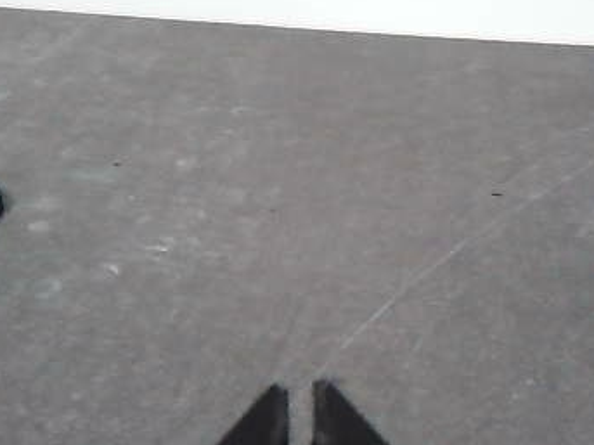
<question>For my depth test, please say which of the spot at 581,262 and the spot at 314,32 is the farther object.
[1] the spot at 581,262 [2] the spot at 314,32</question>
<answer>2</answer>
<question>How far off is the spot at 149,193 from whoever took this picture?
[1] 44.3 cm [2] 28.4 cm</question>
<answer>1</answer>
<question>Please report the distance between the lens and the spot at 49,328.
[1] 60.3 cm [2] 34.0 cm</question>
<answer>2</answer>
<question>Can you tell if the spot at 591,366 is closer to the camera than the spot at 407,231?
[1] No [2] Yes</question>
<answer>2</answer>
